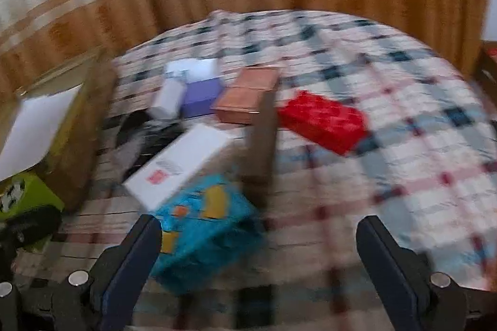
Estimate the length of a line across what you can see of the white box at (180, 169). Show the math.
Physical size ~ 7.6 cm
Edges: (139, 200), (229, 133)
Apparent size = sqrt((229 - 139)**2 + (200 - 133)**2) = 112 px
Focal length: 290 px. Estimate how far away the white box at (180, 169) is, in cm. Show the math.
Depth = focal length * physical size / apparent size = 290 * 7.6 / 112 = 19.7 cm
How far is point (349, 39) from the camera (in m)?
0.320
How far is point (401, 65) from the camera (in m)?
0.254
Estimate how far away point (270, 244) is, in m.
0.156
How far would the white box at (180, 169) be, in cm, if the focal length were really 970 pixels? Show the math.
Depth = focal length * physical size / apparent size = 970 * 7.6 / 112 = 65.8 cm
